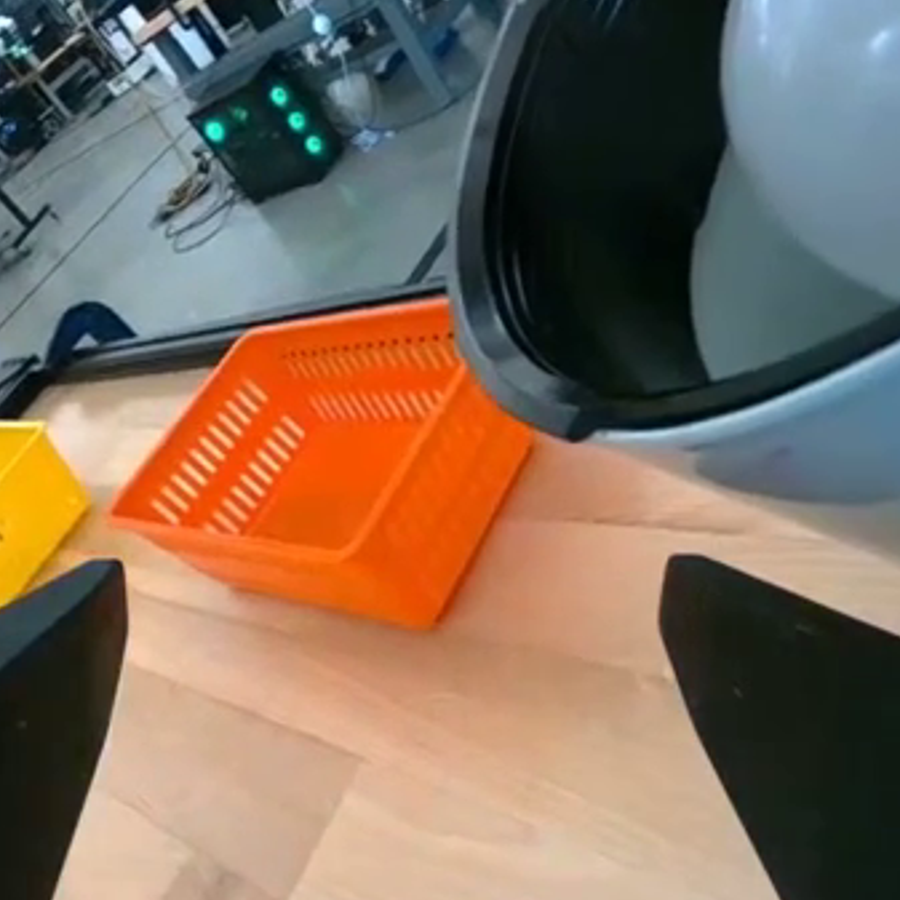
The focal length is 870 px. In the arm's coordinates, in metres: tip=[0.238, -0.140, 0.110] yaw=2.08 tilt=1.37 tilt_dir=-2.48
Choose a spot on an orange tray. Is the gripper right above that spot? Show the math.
Orange tray: at (321, 482)
Going straight down, the gripper lands: below the image
Error right in the image ≈ -0.096 m
Error up in the image ≈ 0.221 m
Image right, in the arm's axes = (cos(yaw), sin(yaw)) = (cos(2.08), sin(2.08)) = (-0.487, 0.873)
Image up, in the arm's axes = (-sin(yaw), cos(yaw)) = (-0.873, -0.487)
Move = error right · image right + error up · image up = -0.096 · (-0.487, 0.873) + 0.221 · (-0.873, -0.487) = (-0.146, -0.191) m
New position = tip + move = (0.238, -0.140) + (-0.146, -0.191) = (0.092, -0.331) m
Length of the move = √((-0.146)² + (-0.191)²) = 0.240 m
Lined up (within 0.02 m)? 0.240 ≥ 0.02, so no
